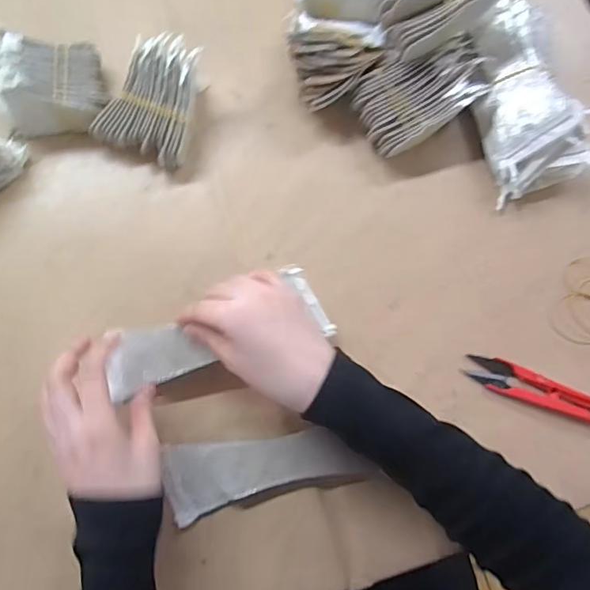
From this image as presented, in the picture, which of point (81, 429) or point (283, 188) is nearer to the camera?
point (81, 429)

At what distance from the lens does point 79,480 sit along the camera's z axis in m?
0.324

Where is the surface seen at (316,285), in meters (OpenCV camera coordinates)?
(0.017, -0.010, 0.459)

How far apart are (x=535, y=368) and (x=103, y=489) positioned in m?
0.361

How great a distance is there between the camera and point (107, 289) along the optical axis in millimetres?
440

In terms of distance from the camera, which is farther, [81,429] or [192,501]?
[192,501]

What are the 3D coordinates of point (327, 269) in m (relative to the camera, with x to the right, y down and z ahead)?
(0.027, -0.024, 0.466)

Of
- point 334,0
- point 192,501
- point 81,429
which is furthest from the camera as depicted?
point 334,0

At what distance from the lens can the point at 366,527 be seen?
41.7 centimetres

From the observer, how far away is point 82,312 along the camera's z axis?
433mm

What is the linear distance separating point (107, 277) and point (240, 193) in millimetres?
149

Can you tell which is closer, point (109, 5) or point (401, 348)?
point (401, 348)

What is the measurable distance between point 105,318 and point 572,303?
41.6cm

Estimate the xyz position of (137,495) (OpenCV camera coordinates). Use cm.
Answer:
(-10.8, 13.5, 33.1)

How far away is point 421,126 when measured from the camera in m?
0.468

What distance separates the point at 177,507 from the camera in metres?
0.399

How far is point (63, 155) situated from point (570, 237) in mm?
492

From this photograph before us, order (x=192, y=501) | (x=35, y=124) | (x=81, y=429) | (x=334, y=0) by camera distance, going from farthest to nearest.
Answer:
(x=334, y=0) → (x=35, y=124) → (x=192, y=501) → (x=81, y=429)

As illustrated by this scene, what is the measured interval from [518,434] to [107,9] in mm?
574

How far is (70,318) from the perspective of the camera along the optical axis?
43.0 cm

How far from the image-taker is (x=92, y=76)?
18.13 inches

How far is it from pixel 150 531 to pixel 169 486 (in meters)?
0.061

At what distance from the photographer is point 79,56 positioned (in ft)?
1.502
